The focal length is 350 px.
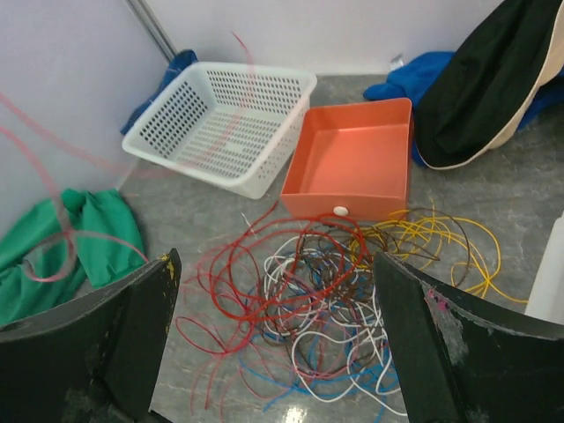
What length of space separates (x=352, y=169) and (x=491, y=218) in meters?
0.220

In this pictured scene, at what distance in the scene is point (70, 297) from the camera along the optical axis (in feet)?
2.132

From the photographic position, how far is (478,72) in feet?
1.602

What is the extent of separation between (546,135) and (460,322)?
0.573 meters

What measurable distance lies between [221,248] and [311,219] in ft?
0.538

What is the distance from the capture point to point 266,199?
0.621 m

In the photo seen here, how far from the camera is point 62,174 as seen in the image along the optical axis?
0.750m

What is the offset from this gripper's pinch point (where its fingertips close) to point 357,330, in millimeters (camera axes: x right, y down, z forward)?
(100, 129, 286)

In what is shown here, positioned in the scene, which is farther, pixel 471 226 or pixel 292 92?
pixel 292 92

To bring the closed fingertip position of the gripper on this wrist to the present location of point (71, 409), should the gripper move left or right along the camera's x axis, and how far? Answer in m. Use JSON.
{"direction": "left", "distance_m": 0.043}

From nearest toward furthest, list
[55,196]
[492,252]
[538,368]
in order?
[538,368]
[492,252]
[55,196]

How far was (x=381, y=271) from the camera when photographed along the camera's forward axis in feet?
0.458

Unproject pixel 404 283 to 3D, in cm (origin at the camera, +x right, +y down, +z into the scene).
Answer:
(4.1, 2.4, 11.4)

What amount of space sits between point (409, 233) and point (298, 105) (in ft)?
0.887

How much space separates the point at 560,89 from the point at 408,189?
0.272 metres

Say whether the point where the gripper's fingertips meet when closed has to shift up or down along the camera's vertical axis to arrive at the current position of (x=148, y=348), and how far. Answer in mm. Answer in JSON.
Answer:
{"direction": "down", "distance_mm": 25}

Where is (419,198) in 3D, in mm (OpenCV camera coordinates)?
(211, -20, 520)

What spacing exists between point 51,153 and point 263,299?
570 millimetres

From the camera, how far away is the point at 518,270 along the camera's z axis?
42.1 centimetres

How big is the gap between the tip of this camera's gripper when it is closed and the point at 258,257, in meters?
0.416

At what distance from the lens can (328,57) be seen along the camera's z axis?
75.2 cm

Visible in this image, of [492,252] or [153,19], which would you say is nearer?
[492,252]

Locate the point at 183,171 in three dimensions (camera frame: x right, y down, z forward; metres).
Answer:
(-0.163, -0.069, 0.581)

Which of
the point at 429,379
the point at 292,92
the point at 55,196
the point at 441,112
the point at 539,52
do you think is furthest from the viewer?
the point at 55,196

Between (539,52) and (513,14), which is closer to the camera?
(539,52)

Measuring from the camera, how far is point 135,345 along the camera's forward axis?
0.104m

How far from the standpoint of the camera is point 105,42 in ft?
2.557
